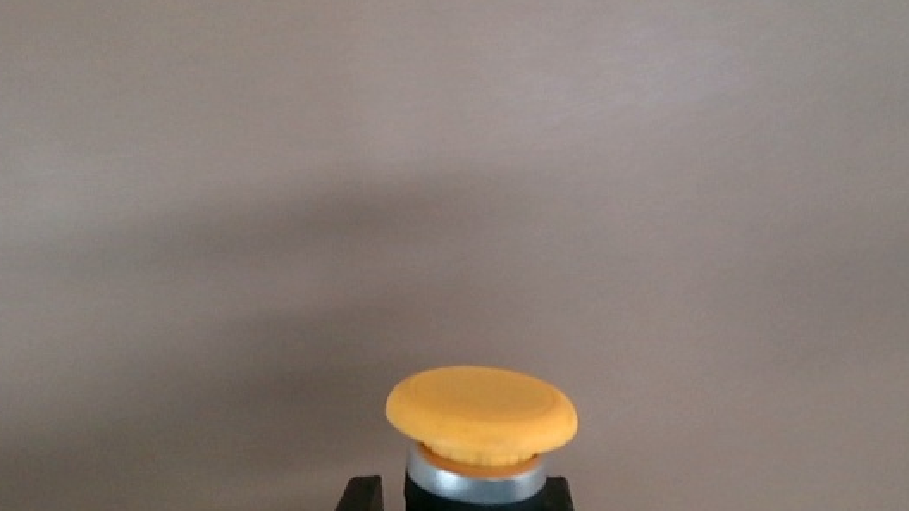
Tell me if the button at (484, 417) is wider than 3 inches. Format: JSON
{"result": false}
